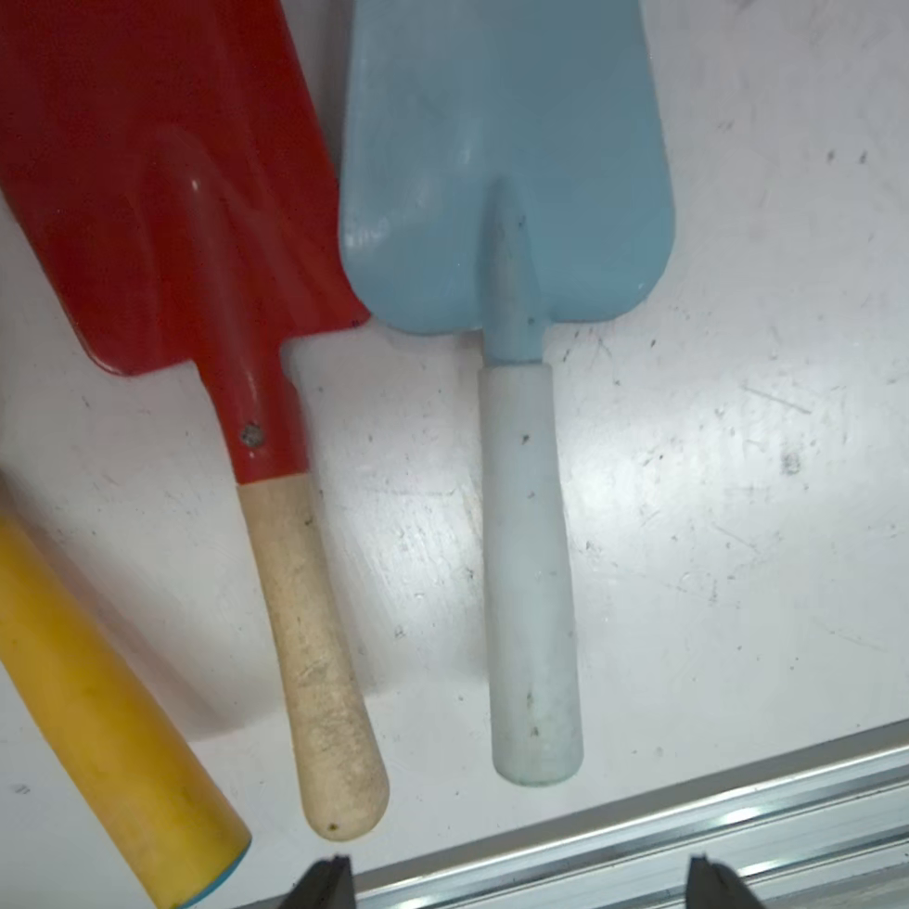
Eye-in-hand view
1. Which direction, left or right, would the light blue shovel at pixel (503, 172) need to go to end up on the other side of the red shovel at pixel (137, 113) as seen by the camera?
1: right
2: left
2
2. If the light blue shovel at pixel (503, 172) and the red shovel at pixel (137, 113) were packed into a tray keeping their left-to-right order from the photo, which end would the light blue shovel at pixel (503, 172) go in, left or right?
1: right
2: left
1
